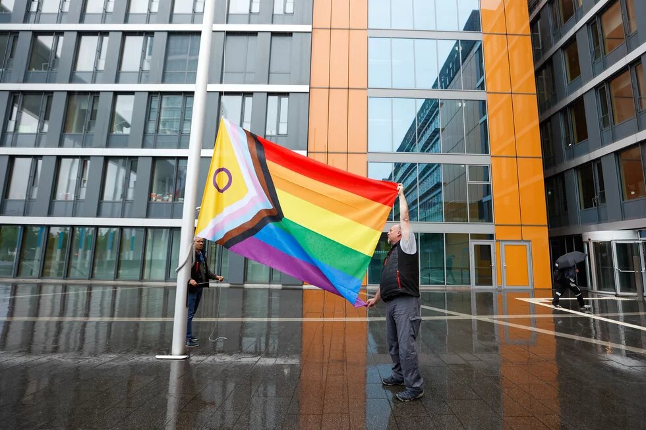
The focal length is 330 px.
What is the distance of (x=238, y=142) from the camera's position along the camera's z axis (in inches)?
221

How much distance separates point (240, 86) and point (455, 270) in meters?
16.7

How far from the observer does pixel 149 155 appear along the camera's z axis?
65.4 ft

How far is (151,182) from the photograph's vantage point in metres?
19.9

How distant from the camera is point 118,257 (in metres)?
19.1

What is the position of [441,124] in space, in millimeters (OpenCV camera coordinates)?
(7059, -5427, 19578)

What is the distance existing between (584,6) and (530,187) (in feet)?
38.0

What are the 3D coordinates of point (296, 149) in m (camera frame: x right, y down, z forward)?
(-1.56, -3.83, 19.23)

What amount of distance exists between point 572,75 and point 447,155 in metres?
10.3

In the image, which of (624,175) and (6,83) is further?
(6,83)

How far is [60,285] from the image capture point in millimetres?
17312

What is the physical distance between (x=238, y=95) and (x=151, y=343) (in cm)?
1696

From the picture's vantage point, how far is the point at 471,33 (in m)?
20.6

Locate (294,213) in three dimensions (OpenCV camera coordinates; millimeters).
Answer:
(-466, -32, 5336)

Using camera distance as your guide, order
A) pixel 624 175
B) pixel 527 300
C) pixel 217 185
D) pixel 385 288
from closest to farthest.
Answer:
pixel 385 288
pixel 217 185
pixel 527 300
pixel 624 175

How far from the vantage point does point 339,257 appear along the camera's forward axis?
16.8 feet

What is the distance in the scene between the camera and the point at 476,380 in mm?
4797

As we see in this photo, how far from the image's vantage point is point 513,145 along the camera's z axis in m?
19.2

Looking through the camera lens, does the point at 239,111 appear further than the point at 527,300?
Yes

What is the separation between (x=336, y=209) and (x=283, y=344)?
3.18 metres

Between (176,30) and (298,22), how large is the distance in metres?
7.95

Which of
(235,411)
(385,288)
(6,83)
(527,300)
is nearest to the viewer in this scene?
(235,411)
